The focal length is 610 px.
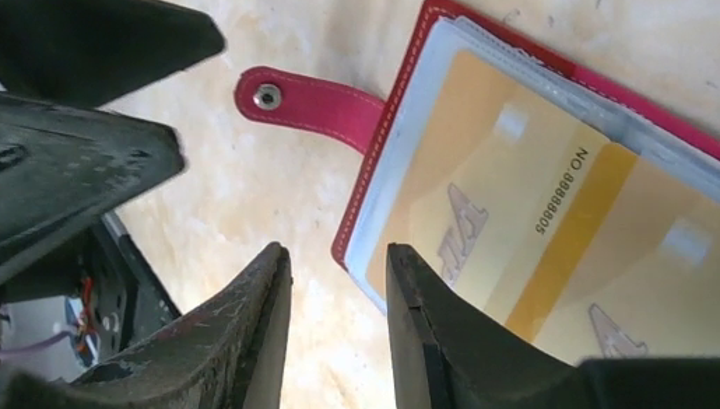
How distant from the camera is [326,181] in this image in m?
0.243

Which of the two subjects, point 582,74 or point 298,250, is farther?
point 298,250

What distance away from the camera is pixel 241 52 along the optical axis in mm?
287

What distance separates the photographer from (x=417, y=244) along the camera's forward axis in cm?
18.9

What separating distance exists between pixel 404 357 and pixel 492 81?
8.4 centimetres

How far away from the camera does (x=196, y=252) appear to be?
34.0cm

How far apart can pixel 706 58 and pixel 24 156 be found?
0.156 m

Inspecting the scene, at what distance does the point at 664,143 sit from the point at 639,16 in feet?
0.108

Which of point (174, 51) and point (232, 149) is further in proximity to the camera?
point (232, 149)

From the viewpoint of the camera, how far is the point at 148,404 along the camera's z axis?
0.047 metres

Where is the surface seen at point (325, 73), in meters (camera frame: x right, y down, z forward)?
(-0.014, -0.052, 0.237)

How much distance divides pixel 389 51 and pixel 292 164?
0.074 meters

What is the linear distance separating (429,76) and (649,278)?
3.31 inches

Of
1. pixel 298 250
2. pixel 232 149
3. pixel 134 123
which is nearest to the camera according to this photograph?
pixel 134 123

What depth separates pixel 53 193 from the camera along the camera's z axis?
0.145 m

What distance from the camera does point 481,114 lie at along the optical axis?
6.52 inches

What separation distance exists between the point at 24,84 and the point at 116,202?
8.5 centimetres

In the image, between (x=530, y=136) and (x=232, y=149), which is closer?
(x=530, y=136)

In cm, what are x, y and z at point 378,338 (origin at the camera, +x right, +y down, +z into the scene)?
(0.7, 4.9, 22.6)

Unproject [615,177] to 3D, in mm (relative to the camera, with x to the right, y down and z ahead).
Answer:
(59, -6, 139)

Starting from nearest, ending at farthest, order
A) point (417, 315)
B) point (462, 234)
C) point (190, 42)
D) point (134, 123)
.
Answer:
1. point (417, 315)
2. point (134, 123)
3. point (462, 234)
4. point (190, 42)

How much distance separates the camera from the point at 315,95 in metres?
0.213

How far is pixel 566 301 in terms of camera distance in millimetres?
151
